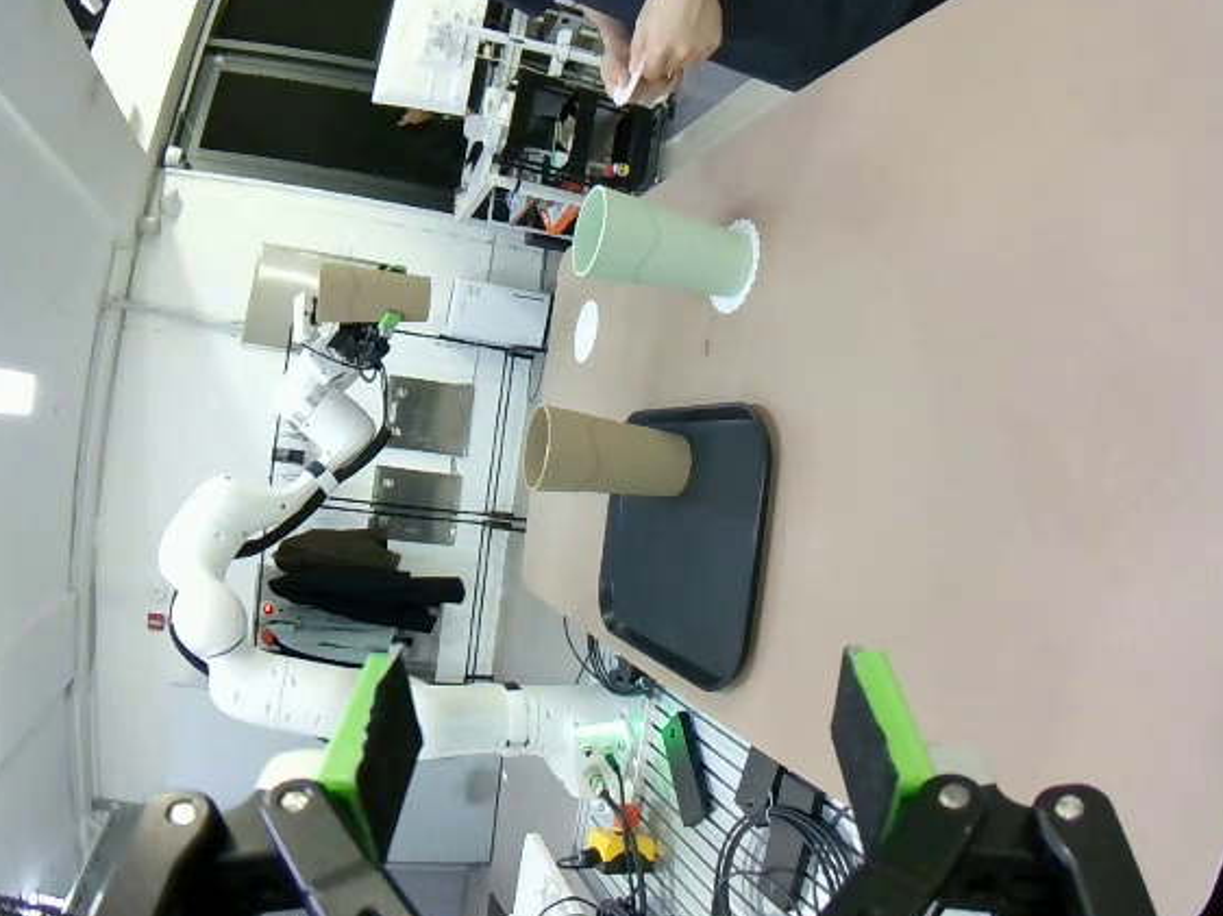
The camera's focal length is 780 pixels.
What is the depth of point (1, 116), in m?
2.13
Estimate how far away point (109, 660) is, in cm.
402.7
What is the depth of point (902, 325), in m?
0.52
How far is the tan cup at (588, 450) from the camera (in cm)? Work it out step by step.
Actual span ≈ 17.0 cm
Edge pixels: (525, 447), (690, 455)
Span in the image = sqrt((690 - 525)^2 + (455 - 447)^2) = 165 px
Depth = focal length * actual span / span in the image = 780 * 17.0 / 165 = 80.4 cm
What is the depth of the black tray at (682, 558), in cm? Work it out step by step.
Actual span ≈ 26.6 cm
Edge pixels: (670, 667), (700, 407)
Span in the image = sqrt((700 - 670)^2 + (667 - 407)^2) = 262 px
Depth = focal length * actual span / span in the image = 780 * 26.6 / 262 = 79.2 cm
